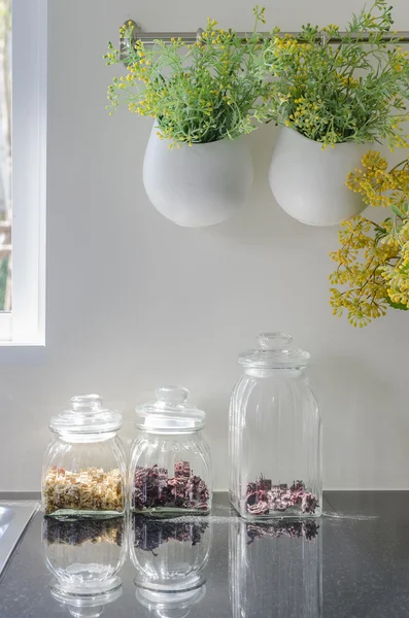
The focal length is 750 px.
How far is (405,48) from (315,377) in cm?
64

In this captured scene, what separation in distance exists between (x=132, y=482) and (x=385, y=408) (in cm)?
52

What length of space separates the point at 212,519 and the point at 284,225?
0.56m

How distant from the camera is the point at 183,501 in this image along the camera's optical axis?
1.29 m

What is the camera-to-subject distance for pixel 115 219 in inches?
55.9

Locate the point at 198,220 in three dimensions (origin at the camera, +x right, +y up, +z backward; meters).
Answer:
(-0.01, 0.16, -1.32)

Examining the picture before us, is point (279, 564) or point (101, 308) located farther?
point (101, 308)

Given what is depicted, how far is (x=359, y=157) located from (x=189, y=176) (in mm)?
294

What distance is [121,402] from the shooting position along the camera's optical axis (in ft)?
4.69

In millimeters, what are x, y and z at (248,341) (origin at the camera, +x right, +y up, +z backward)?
(85, -63, -1440)

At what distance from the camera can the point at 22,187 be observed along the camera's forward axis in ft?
4.86

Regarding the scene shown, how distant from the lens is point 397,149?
144 cm

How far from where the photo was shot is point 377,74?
4.22 ft

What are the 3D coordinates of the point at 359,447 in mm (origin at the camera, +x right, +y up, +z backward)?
(301, -270, -1455)

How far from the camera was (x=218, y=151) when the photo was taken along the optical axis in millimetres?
1270

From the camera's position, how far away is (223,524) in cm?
127

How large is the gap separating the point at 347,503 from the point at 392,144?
0.65 m

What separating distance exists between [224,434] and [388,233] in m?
0.50

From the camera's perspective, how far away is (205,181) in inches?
49.8

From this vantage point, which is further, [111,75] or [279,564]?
[111,75]

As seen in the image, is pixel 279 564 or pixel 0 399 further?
pixel 0 399
